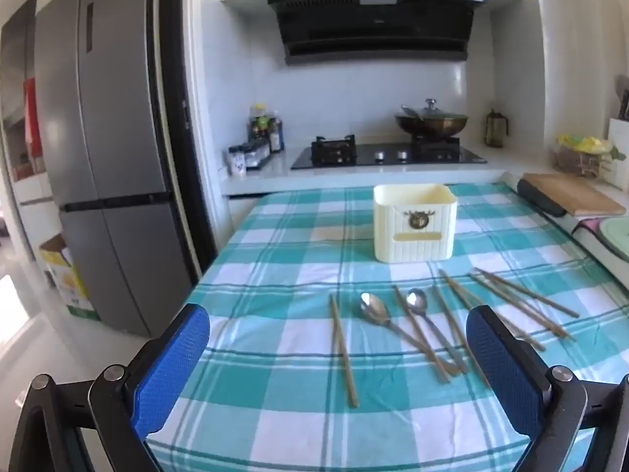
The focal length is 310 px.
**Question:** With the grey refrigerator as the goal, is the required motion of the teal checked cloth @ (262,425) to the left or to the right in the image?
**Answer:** left

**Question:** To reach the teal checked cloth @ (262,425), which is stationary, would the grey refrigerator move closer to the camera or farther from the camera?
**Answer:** closer

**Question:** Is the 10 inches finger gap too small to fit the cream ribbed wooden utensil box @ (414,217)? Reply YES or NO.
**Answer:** NO

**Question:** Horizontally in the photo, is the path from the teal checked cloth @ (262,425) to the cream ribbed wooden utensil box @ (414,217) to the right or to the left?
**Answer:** right

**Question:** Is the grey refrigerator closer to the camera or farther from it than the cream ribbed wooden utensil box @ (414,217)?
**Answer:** farther

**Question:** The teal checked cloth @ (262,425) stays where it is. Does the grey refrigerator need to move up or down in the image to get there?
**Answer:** down

